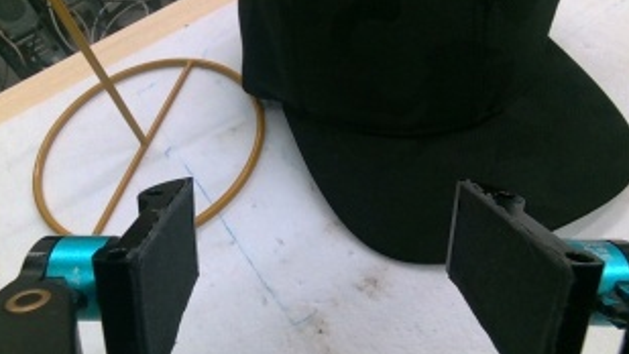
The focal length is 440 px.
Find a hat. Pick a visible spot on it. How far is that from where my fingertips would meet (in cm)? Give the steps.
Where the fingertips would meet: at (318, 218), depth ≈ 11.4 cm
Hat: at (426, 84), depth ≈ 22.1 cm
Ahead = object depth - fingertip depth = 22.1 - 11.4 = 10.7 cm
Right of the fingertips ≈ 6.3 cm
Down from the fingertips ≈ -6.0 cm
Total distance = √(ahead² + right² + down²) = √(10.7² + 6.3² + (-6.0)²) = 13.8 cm
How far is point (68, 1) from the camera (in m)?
1.407
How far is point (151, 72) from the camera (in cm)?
33.5
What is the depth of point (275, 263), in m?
0.232
